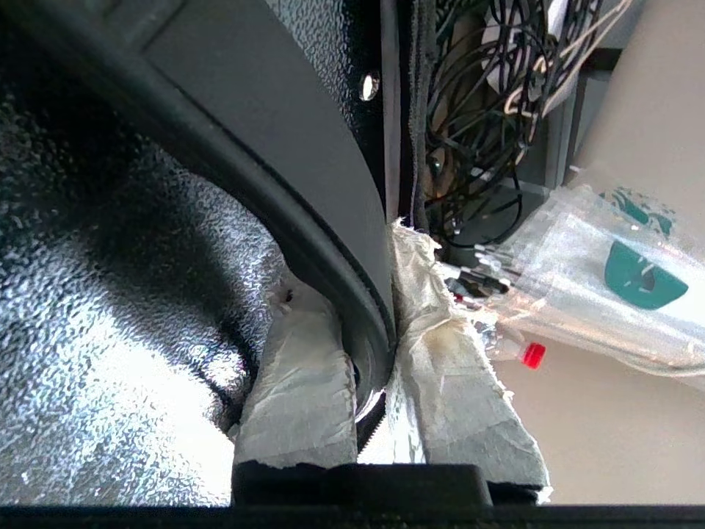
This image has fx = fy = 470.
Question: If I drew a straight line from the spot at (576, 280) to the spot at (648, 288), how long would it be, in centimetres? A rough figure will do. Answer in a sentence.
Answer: Measured in 3D, the distance from the spot at (576, 280) to the spot at (648, 288) is 6 cm.

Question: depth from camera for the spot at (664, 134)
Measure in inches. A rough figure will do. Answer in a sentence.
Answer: In this image, the depth of the spot at (664, 134) is roughly 23 in.

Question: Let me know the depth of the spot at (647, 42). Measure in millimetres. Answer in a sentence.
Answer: Along the camera's viewing axis, the spot at (647, 42) is 640 mm out.

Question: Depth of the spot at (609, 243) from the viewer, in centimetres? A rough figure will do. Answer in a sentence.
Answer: The distance between the lens and the spot at (609, 243) is 47 cm.

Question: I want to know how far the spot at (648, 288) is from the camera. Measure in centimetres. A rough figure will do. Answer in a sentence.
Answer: From where the picture was taken, the spot at (648, 288) is about 46 cm away.

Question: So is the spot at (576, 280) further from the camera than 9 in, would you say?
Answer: yes

